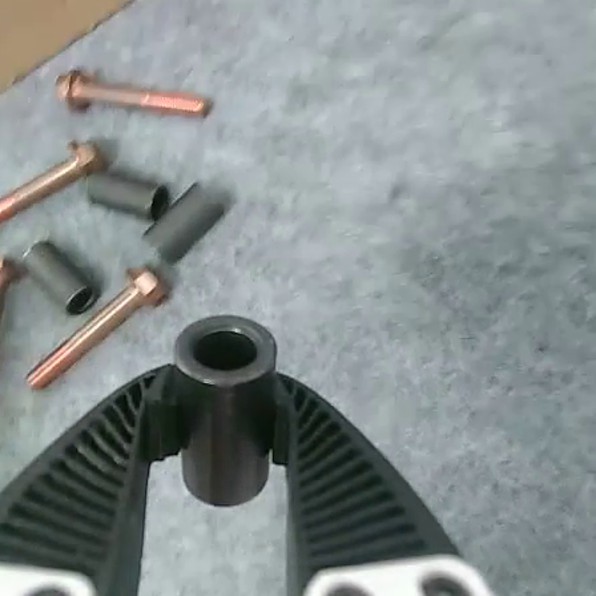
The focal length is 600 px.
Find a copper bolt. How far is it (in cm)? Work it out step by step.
Location: (147, 289)
Opposite edges: (42, 388), (156, 274)
Size in pixels = √((156 - 42)² + (388 - 274)²) = 161 px
Physical size ≈ 7.4 cm
Depth = focal length × physical size / size in pixels = 600 × 7.4 / 161 = 27.6 cm
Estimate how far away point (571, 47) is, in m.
0.243
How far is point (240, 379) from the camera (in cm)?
11.1
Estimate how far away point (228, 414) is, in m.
0.114
